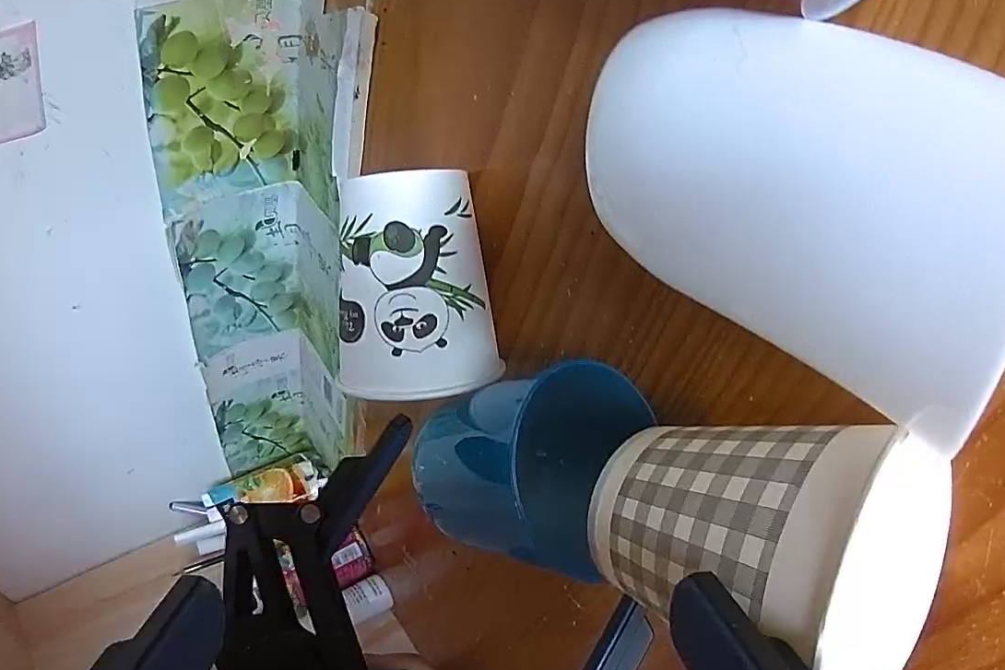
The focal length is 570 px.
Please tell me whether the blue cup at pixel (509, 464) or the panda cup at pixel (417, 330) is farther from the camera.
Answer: The panda cup
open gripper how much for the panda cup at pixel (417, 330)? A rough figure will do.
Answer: 5 cm
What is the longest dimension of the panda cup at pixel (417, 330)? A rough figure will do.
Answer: 8 cm
